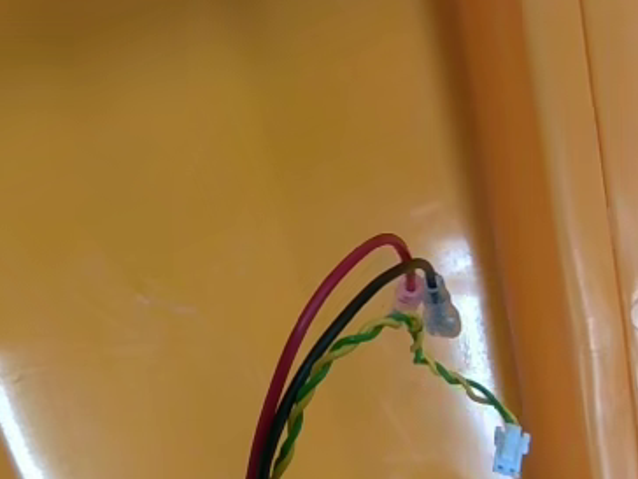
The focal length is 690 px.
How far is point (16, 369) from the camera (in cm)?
30.4
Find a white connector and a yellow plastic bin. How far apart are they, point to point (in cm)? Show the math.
White connector: pixel (510, 443), depth ≈ 28.7 cm
Yellow plastic bin: pixel (93, 162), depth ≈ 27.4 cm
Difference in the image plane ≈ 20.6 cm
Depth difference = 28.7 - 27.4 = 1.3 cm
Total distance = √(difference in the image plane² + depth difference²) = √(20.6² + 1.3²) = 20.6 cm
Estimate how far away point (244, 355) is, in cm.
29.2
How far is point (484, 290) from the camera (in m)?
0.274
